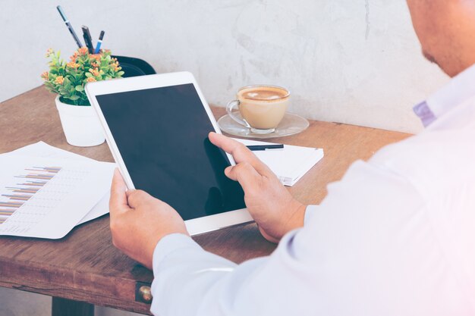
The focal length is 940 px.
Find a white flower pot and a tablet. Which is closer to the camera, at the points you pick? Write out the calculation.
White flower pot: at (80, 124), depth: about 138.7 cm
Tablet: at (170, 146), depth: about 120.3 cm
Comparison: 120.3 < 138.7
Closer: tablet
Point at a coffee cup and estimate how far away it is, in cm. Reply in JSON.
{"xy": [259, 107], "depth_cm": 143.4}
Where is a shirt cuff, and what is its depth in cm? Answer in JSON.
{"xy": [171, 247], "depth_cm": 103.9}
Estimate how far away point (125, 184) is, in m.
1.151
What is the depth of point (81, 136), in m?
1.393
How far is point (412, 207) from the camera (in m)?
0.853
